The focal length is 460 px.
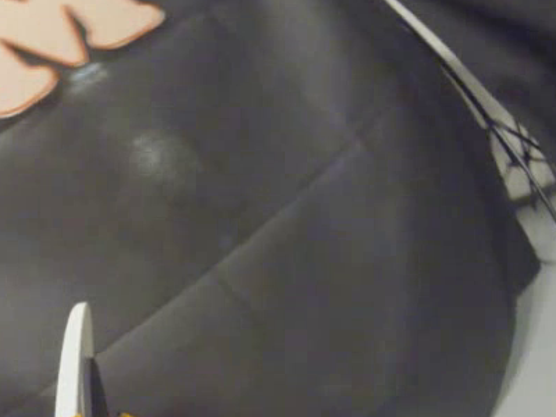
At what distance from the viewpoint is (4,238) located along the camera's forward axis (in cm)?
56.3

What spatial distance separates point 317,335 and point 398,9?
87.4 cm

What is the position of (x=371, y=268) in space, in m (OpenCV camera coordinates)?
(0.178, 0.119, 0.826)

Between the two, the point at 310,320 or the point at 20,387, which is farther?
the point at 310,320

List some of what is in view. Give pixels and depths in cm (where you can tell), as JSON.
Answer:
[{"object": "toilet lid", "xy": [72, 360]}, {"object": "black cloth wall", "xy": [168, 214], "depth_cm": 67.8}]

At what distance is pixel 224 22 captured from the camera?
78.8cm

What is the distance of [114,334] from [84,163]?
0.985ft

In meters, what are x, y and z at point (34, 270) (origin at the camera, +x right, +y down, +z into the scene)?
(-0.344, 0.101, 0.576)

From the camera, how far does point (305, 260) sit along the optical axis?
0.767 metres

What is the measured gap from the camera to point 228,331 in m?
0.690

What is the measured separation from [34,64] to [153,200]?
322 mm

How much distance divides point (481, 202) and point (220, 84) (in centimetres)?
66.7

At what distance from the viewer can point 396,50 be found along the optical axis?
3.189ft

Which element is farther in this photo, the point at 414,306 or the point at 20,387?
the point at 414,306

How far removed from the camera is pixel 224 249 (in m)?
0.708

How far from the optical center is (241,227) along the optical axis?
72.6 centimetres

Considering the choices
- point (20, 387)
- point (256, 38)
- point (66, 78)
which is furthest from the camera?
point (256, 38)

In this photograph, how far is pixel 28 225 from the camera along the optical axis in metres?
0.582
